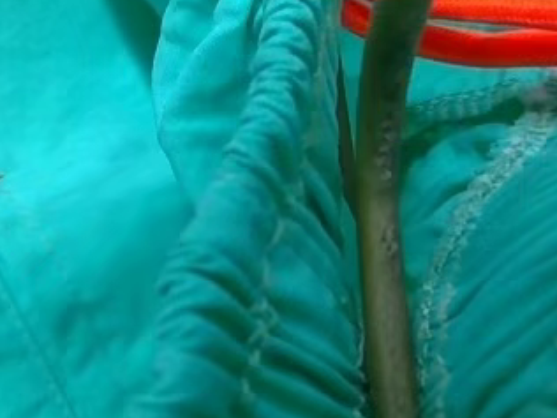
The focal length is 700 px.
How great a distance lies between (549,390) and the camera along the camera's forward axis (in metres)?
0.066

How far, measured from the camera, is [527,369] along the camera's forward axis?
0.235 ft

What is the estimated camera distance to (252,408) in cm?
6.9

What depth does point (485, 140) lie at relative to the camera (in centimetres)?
9.5

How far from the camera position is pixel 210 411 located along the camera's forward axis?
0.222ft

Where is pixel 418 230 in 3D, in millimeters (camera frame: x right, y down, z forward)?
(18, 3, 91)

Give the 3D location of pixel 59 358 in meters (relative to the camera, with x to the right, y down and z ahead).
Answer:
(-0.043, 0.029, 0.135)

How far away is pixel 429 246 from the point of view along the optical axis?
0.088m

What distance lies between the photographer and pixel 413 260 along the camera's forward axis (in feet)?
0.288

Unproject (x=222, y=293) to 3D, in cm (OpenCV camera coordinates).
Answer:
(-0.5, 0.8, 6.7)

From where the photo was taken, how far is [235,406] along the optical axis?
68 millimetres

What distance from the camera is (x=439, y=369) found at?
0.075 metres
